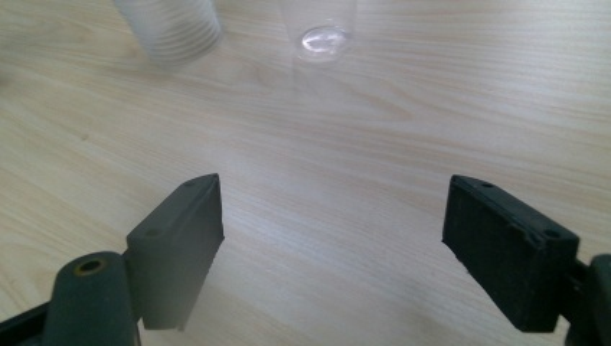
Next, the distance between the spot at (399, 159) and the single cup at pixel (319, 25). 120 millimetres
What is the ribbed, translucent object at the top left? A stack of plastic cups
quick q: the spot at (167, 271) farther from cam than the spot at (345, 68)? no
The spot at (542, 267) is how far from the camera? 65 millimetres
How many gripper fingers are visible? Two
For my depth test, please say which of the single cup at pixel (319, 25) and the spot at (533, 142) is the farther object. the single cup at pixel (319, 25)
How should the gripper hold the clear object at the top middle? Grip it gently by its sides so the thin plastic doesn't get crushed.
